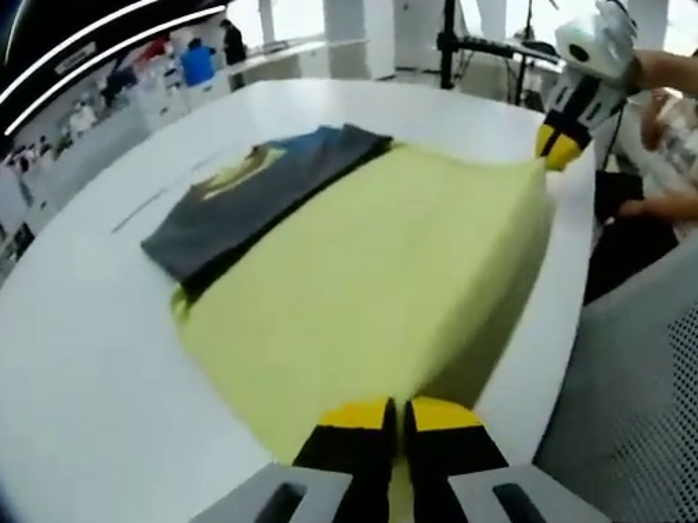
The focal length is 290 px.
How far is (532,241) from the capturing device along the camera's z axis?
0.223 meters

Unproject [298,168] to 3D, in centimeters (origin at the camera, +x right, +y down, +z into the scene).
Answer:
(-6.7, -11.8, 35.8)

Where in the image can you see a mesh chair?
(697,363)

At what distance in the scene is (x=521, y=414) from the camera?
136 millimetres

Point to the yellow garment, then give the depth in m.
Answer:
(364, 287), 0.213 m

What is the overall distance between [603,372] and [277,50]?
4.499 m

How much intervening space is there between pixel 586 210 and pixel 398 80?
4.166 meters

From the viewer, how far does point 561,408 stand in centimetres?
13.3

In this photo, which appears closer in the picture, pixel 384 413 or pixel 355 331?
pixel 384 413

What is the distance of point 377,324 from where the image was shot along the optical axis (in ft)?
0.618

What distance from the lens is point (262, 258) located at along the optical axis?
25.7 cm

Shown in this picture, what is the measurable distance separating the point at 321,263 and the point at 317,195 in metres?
0.103

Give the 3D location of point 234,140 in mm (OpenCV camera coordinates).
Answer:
(-228, -232, 507)

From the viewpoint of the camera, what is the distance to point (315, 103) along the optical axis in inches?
23.37

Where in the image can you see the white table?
(67, 363)

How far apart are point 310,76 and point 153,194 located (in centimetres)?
285.6

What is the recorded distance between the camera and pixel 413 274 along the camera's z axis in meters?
0.211

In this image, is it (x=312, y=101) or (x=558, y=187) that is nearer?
(x=558, y=187)

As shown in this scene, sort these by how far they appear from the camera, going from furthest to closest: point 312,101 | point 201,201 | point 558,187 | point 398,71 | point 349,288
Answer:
1. point 398,71
2. point 312,101
3. point 201,201
4. point 558,187
5. point 349,288

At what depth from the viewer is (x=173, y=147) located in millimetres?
589
